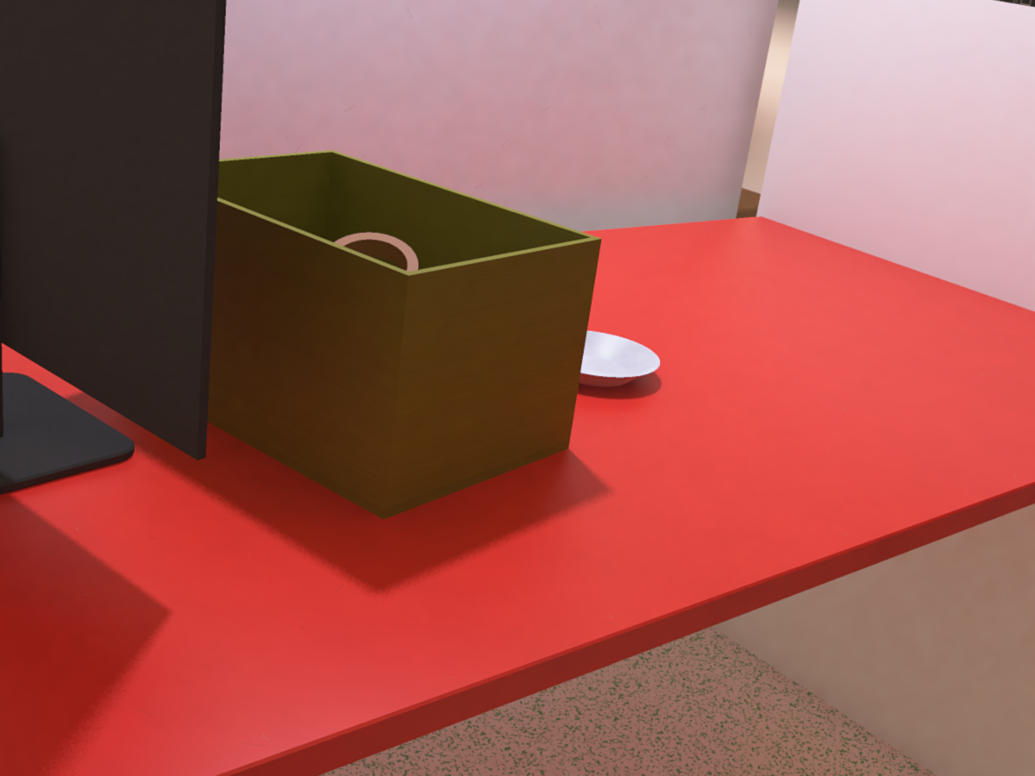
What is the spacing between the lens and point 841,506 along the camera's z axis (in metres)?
1.249

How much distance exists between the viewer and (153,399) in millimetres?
965

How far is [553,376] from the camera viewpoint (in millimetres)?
1229

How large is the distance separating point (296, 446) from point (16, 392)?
0.949 ft

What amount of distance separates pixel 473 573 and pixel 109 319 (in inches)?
13.68

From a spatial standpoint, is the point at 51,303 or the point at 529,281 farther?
the point at 529,281

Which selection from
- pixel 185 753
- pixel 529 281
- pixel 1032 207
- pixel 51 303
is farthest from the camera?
pixel 1032 207

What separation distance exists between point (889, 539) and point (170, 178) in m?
0.730

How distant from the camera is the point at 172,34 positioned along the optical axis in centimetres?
86.1

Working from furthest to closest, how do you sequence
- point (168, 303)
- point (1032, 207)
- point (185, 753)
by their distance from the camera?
point (1032, 207) → point (168, 303) → point (185, 753)

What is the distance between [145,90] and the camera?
0.894 metres

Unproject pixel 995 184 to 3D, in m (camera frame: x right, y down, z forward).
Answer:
(0.769, -0.328, 2.057)

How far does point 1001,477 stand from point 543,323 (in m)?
0.551

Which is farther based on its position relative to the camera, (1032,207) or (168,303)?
(1032,207)

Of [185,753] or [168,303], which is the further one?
[168,303]

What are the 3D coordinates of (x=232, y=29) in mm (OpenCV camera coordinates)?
(-378, -476, 1698)

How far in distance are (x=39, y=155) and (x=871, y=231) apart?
159.9 cm

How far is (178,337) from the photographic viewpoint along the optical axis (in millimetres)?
926

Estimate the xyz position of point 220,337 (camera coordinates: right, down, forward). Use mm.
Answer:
(-279, -47, 1200)

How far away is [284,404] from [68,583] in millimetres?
277

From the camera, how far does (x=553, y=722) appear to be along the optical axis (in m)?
2.300

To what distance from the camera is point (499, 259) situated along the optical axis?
3.626 feet

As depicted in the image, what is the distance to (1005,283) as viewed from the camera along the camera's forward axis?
206.9 cm
